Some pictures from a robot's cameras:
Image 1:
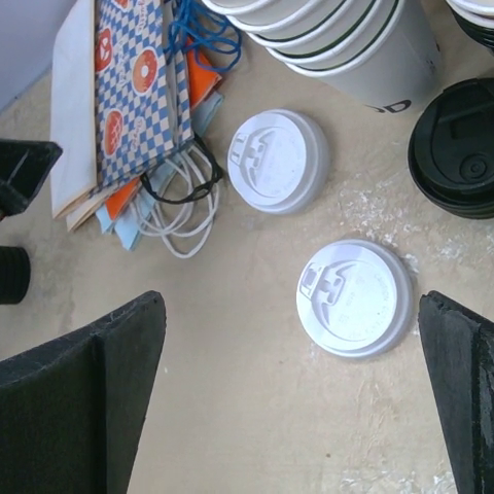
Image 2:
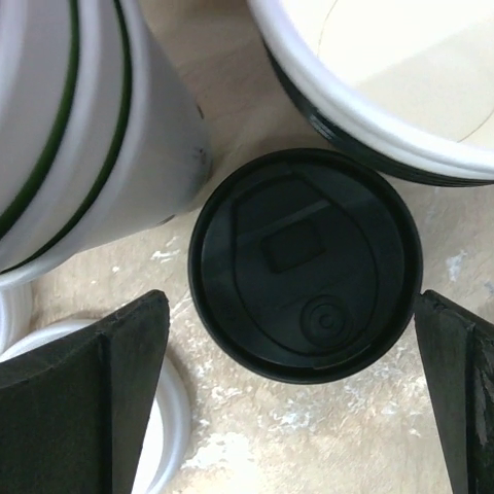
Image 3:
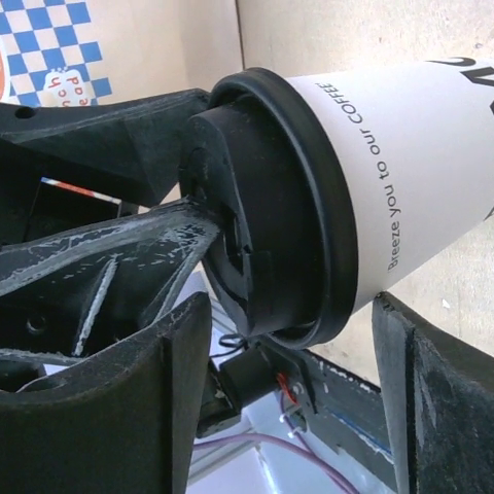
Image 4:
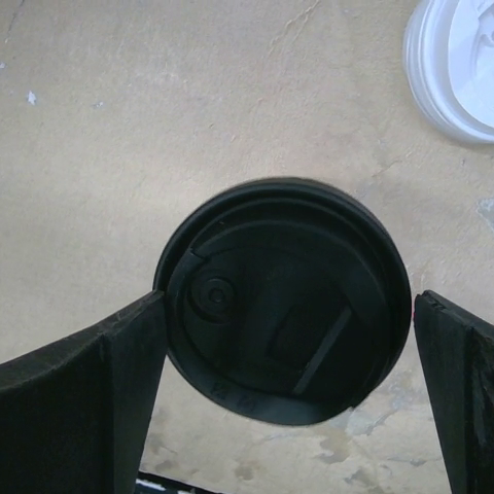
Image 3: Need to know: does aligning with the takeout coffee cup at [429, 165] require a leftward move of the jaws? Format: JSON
{"estimate": false}
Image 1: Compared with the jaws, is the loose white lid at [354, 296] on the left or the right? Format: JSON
{"estimate": "right"}
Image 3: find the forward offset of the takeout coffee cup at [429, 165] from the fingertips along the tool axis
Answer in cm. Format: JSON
{"estimate_cm": 2.0}
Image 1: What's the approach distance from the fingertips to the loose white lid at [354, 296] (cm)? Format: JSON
{"estimate_cm": 10.0}
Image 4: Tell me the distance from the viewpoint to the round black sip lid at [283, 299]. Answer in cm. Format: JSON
{"estimate_cm": 13.6}
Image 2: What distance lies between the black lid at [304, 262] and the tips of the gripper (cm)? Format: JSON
{"estimate_cm": 1.5}
